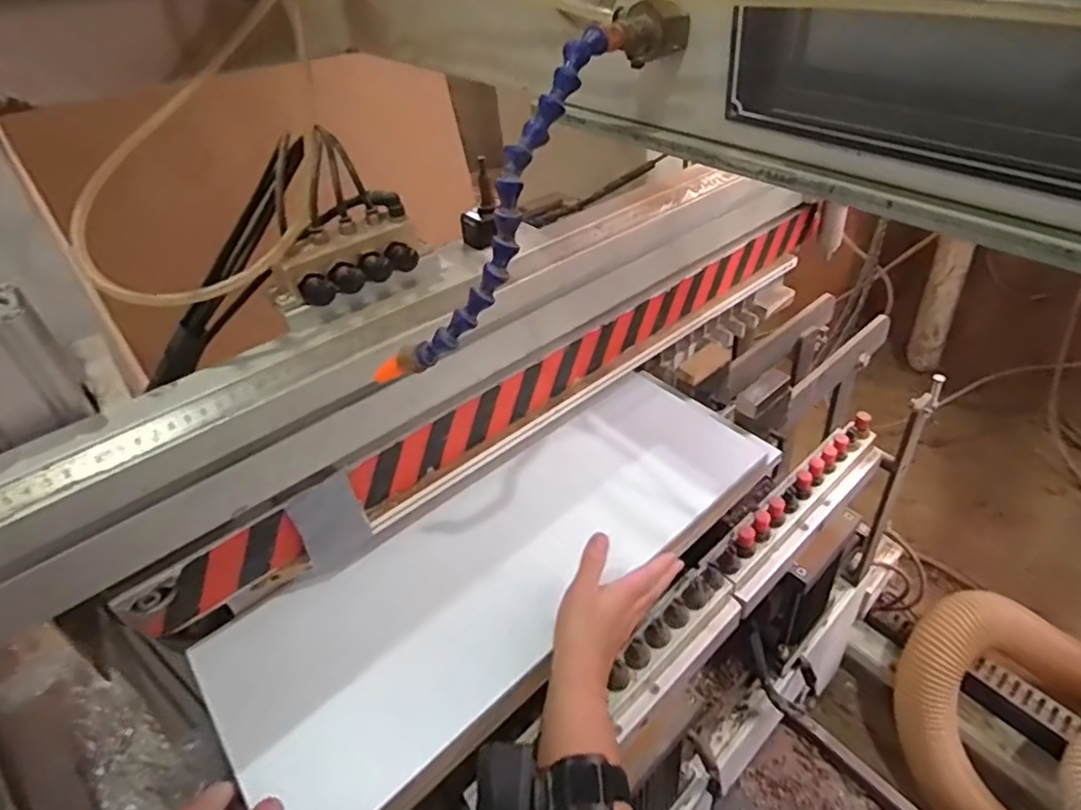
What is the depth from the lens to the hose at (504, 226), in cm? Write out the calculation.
Edges: (616, 23), (413, 372)
True span parallel to the image plane ≈ 23.2 cm
Apparent span = √((616 - 413)² + (372 - 23)²) = 404 px
Focal length ≈ 610 px
Distance from the camera = focal length · true span / apparent span = 610 · 23.2 / 404 = 35.0 cm
